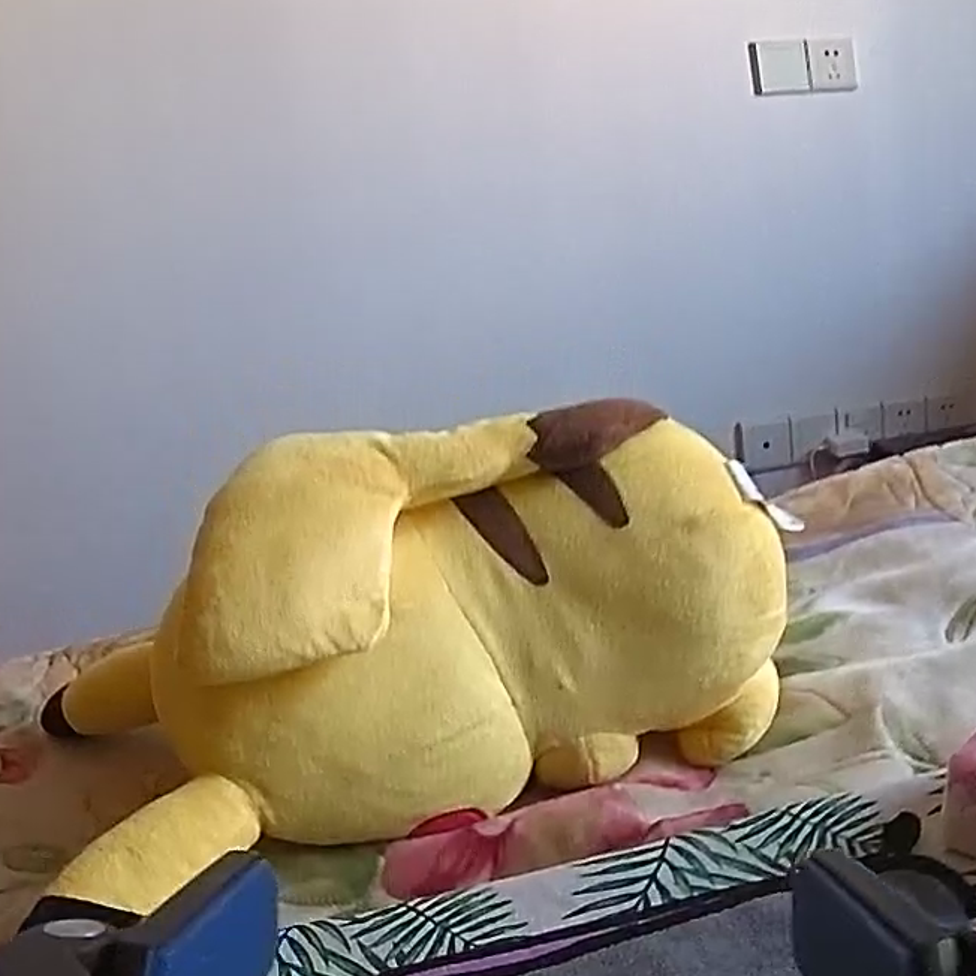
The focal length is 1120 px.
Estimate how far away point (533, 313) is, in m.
1.593
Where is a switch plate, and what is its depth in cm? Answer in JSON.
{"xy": [827, 53], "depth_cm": 150.9}
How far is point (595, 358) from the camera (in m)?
1.640
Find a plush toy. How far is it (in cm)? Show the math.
Pixel: (401, 626)
Edges: (344, 434), (442, 812)
Apparent span = sqrt((442 - 344)^2 + (812 - 434)^2) = 390 px
Actual span ≈ 22.1 cm
Depth = focal length * actual span / apparent span = 1120 * 22.1 / 390 = 63.5 cm
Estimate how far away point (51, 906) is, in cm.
51.5
